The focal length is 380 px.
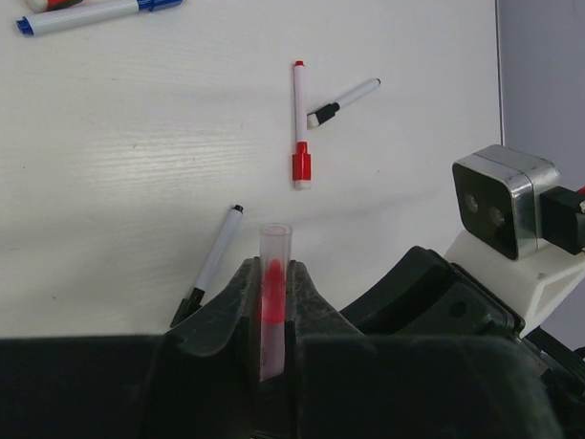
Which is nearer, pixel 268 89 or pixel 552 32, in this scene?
pixel 268 89

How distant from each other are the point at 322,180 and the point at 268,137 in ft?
0.229

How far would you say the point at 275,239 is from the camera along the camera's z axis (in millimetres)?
156

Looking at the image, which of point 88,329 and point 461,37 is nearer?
point 88,329

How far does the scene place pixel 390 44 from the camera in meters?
0.411

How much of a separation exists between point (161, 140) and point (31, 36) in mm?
91

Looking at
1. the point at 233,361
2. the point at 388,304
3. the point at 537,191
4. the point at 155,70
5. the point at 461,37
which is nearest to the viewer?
the point at 233,361

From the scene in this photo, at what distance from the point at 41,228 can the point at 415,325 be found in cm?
21.6

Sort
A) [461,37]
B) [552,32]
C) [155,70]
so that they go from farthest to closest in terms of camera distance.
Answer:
[552,32] → [461,37] → [155,70]

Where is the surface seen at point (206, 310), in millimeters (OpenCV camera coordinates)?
(-21, 23, 93)

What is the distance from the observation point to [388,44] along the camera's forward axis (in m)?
0.409

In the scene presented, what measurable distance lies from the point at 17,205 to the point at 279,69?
220 millimetres

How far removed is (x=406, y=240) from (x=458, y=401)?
0.422 m

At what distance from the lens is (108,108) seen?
0.243 m

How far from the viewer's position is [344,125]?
37.1cm

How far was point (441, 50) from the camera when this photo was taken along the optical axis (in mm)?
470

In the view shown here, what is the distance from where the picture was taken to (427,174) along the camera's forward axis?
1.500 ft

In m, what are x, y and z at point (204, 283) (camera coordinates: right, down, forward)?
(-0.066, 0.048, 0.277)

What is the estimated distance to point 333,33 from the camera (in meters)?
0.360

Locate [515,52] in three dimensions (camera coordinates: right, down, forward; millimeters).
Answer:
(354, -265, 595)

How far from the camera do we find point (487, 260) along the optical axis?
0.173 m

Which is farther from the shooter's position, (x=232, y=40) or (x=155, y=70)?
(x=232, y=40)

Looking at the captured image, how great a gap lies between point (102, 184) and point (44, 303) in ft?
0.265
